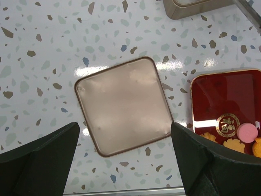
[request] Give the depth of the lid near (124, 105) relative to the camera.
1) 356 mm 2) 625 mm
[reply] 1
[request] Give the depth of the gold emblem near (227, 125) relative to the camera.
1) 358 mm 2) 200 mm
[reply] 1
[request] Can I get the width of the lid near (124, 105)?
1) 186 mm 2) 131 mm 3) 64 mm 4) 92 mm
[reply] 1
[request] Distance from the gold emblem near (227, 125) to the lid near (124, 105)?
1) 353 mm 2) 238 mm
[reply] 2
